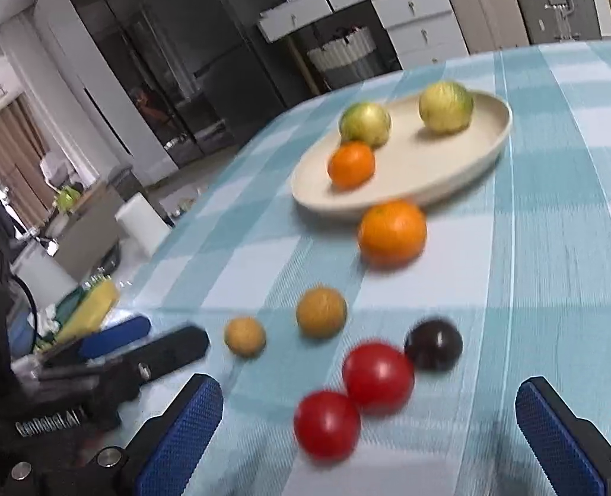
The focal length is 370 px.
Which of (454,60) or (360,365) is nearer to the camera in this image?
(360,365)

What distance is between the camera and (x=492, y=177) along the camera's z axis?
0.758 feet

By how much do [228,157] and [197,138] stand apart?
1.185ft

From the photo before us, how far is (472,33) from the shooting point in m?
1.324

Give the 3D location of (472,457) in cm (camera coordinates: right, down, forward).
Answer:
(6.2, 8.0, 11.2)

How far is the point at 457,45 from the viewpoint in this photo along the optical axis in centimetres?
141.0

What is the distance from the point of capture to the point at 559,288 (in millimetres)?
144

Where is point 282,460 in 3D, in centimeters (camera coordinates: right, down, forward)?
(-1.5, 10.2, 15.5)

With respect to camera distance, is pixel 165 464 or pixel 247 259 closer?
pixel 165 464

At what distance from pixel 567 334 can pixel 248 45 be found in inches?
83.30

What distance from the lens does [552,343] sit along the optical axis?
0.416ft

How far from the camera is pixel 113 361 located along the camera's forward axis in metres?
0.136

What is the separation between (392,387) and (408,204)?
0.372 feet

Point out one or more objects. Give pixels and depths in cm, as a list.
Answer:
- dark plum (433, 342): 14.0 cm

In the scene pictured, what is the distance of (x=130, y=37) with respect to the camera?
7.088 ft

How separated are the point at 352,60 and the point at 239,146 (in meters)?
1.048

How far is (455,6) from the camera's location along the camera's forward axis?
1.270 m

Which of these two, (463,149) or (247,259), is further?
(247,259)
